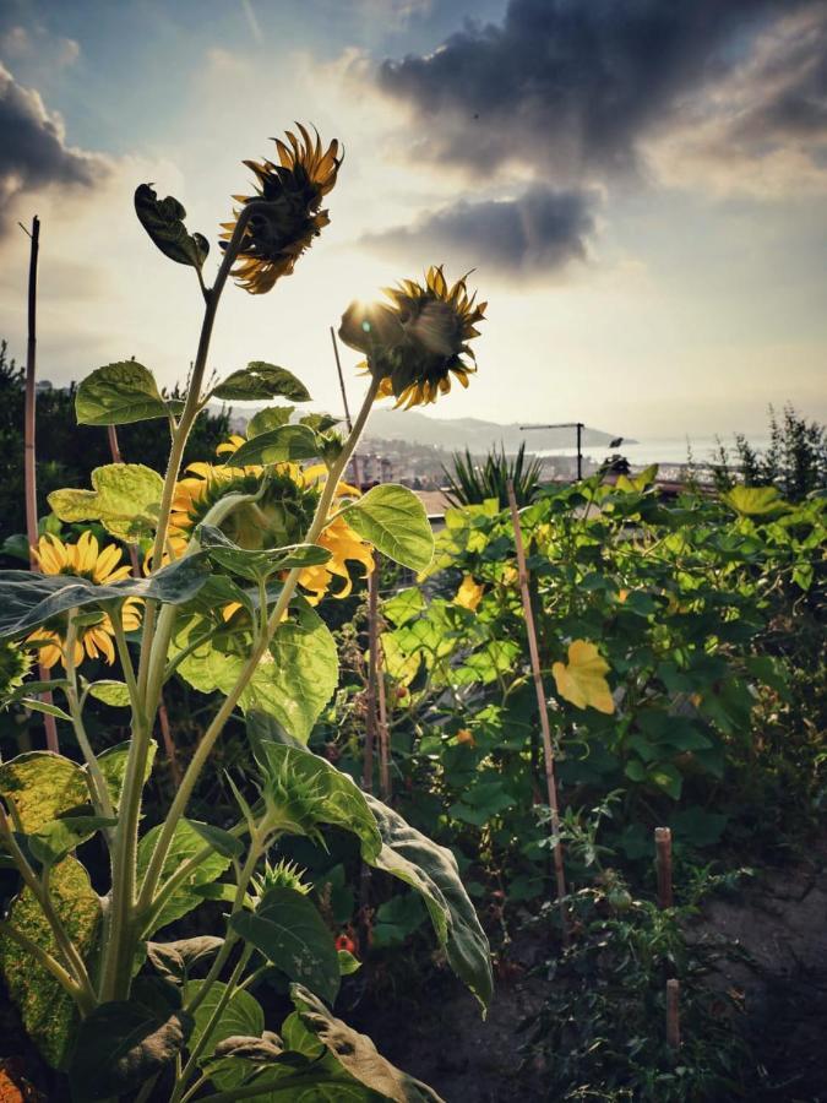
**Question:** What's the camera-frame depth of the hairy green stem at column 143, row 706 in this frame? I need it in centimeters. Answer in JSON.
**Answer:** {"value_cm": 130}

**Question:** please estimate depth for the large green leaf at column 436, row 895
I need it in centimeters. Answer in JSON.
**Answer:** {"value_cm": 132}

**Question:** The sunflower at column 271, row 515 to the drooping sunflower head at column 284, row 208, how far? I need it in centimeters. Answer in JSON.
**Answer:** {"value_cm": 42}

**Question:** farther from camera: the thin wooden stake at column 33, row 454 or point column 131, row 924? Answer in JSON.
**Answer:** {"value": "thin wooden stake at column 33, row 454"}

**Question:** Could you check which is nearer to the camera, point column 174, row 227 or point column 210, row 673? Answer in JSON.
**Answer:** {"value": "point column 174, row 227"}

